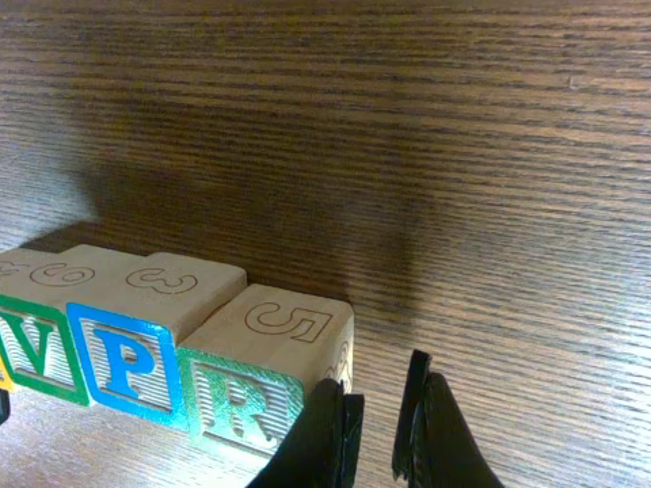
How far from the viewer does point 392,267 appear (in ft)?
0.338

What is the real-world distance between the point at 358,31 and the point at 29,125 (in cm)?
10.2

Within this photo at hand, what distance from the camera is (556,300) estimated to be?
91 millimetres

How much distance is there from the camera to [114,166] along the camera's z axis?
0.407ft

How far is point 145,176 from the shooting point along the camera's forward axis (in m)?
0.121

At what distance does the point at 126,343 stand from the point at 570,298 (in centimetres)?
9.8

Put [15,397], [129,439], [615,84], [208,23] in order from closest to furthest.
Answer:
1. [615,84]
2. [208,23]
3. [129,439]
4. [15,397]

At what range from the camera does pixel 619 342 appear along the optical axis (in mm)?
89

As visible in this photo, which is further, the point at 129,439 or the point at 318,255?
the point at 129,439

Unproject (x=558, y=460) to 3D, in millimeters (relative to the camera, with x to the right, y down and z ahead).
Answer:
(58, 54, 106)

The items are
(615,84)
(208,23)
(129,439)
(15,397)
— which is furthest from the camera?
(15,397)

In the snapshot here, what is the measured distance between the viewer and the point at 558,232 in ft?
0.282

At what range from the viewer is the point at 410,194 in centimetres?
9.5

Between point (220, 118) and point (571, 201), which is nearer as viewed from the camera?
point (571, 201)

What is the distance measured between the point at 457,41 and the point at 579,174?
3.4 cm

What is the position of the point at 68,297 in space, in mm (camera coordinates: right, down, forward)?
(-61, 13, 108)

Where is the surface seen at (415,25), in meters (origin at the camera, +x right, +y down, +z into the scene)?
(0.017, -0.042, 0.082)

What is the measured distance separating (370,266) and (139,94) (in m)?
0.072

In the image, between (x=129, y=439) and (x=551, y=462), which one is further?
(x=129, y=439)

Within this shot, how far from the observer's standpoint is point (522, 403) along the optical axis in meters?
0.103

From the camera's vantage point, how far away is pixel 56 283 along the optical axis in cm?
11.6

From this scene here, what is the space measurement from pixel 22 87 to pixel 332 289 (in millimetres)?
103

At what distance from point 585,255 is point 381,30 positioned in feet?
0.199
